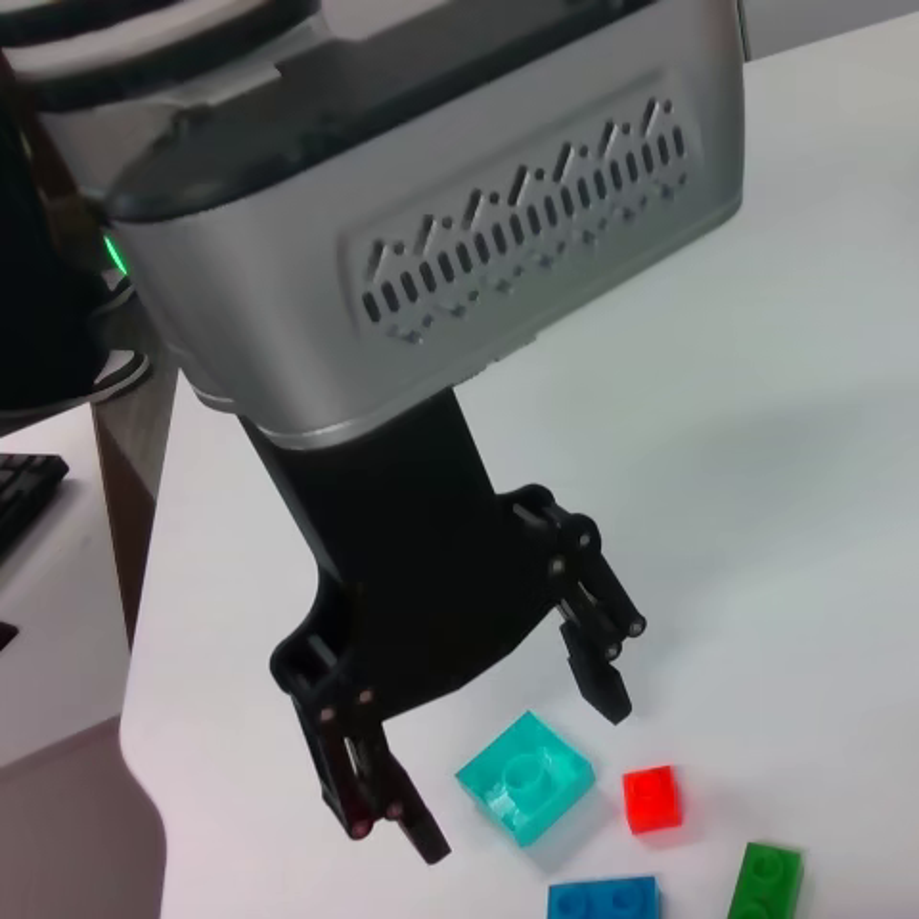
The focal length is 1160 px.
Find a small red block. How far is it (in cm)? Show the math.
Position in the image: (653, 799)
Edge pixels: (646, 769), (657, 830)
Size in pixels = sqrt((657 - 646)^2 + (830 - 769)^2) = 62 px
Actual size ≈ 1.8 cm
Distance from the camera = focal length * actual size / size in pixels = 1160 * 1.8 / 62 = 33.7 cm
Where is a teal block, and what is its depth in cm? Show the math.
Position in the image: (525, 780)
Edge pixels: (487, 815), (563, 742)
Size in pixels = sqrt((563 - 487)^2 + (815 - 742)^2) = 105 px
Actual size ≈ 3.1 cm
Distance from the camera = focal length * actual size / size in pixels = 1160 * 3.1 / 105 = 34.2 cm
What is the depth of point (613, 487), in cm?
45.7
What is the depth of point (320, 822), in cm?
37.5
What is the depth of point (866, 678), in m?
0.37
